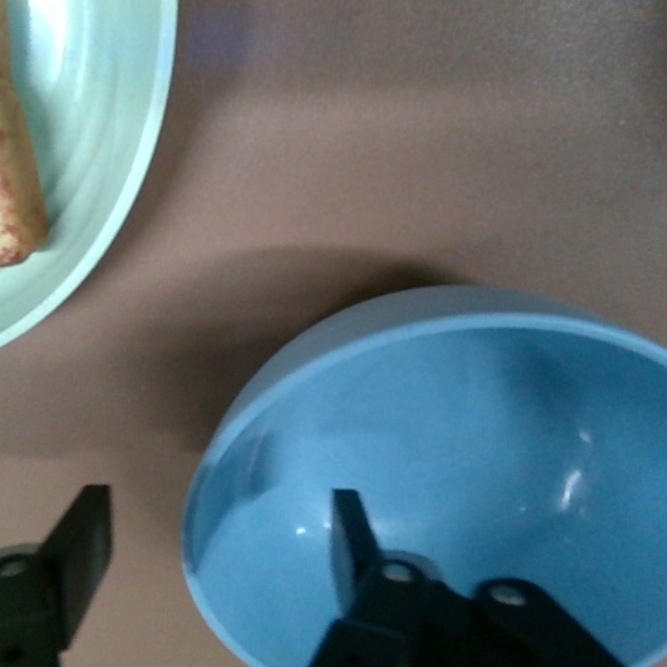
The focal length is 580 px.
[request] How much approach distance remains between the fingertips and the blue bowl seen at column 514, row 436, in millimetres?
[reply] The approach-axis offset between the TCP and the blue bowl seen at column 514, row 436 is 18 millimetres.
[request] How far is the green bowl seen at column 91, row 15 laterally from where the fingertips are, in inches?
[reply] For the fingers to line up with the green bowl seen at column 91, row 15, the hand should shift 1.1 inches left.
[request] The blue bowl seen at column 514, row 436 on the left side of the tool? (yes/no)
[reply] No.
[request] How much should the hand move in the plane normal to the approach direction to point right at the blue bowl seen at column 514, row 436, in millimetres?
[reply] The alignment correction needed for the blue bowl seen at column 514, row 436 in the tool frame is 91 millimetres right and 23 millimetres up.
